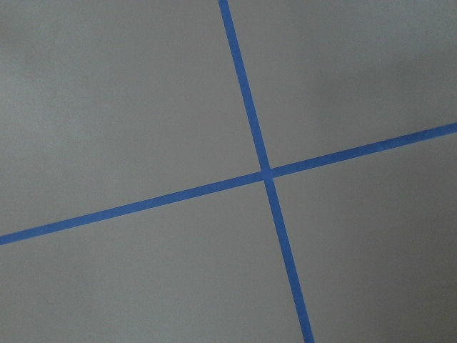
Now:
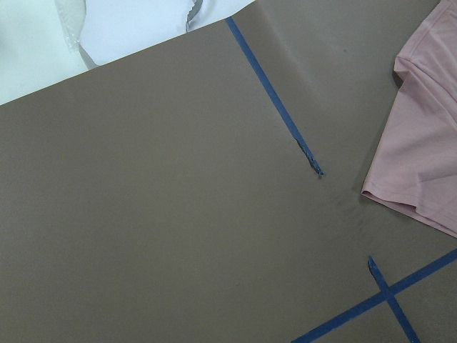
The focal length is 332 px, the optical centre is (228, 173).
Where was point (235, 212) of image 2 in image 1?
out of view
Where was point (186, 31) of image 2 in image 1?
out of view
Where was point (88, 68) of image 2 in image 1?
out of view
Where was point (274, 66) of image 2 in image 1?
out of view
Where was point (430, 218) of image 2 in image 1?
out of view
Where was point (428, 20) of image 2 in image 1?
out of view
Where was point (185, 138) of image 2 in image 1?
out of view
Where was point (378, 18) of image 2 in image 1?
out of view
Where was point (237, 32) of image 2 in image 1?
out of view
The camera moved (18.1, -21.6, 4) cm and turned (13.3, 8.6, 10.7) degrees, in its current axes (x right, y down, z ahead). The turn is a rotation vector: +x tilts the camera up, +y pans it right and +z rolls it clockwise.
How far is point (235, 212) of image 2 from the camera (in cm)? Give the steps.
In image 1: out of view, so can't triangulate
Depth by eye ≈ 38.7 cm
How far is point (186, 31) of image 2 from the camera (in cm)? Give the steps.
In image 1: out of view, so can't triangulate
Depth by eye ≈ 56.1 cm
